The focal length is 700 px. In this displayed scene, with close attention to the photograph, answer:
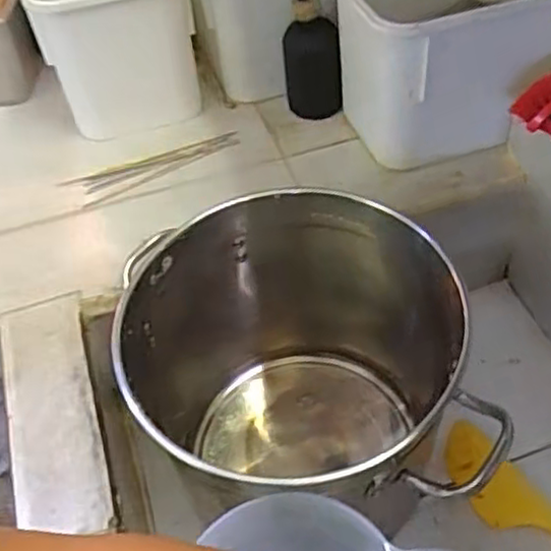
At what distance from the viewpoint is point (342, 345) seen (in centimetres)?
95.4

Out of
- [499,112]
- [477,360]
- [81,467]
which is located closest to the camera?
[81,467]

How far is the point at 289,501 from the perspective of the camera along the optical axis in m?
0.535

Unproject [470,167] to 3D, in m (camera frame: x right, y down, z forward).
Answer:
(0.247, -0.137, 0.880)

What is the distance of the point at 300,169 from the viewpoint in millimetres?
908

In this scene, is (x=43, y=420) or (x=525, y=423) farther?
(x=525, y=423)

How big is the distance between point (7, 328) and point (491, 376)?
1.993 ft

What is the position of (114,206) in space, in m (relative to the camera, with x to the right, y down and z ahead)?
(-0.200, -0.086, 0.883)

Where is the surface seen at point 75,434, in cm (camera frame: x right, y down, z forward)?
(-18.6, 14.8, 67.0)

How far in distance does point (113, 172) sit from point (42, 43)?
17.9cm

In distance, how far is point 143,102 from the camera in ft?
3.218

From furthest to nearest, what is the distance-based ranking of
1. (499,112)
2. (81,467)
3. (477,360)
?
(477,360) > (499,112) > (81,467)

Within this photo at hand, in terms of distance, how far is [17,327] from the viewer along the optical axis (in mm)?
772

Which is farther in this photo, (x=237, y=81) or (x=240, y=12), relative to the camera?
(x=237, y=81)

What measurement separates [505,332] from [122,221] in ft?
1.734

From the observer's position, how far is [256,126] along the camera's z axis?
0.969 m

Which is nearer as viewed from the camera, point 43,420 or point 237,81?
point 43,420

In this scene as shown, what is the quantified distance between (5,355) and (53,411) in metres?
0.096

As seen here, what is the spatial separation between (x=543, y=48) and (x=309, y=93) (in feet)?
1.043

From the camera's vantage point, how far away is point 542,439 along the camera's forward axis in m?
0.849

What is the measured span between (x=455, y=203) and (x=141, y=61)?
0.449 meters

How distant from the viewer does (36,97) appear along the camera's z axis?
1049 millimetres

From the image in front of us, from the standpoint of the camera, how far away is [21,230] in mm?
876
